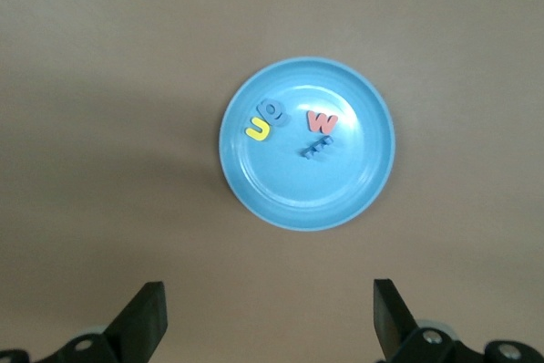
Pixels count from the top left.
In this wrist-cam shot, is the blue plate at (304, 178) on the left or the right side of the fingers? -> right
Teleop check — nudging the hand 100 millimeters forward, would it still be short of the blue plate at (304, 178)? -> yes
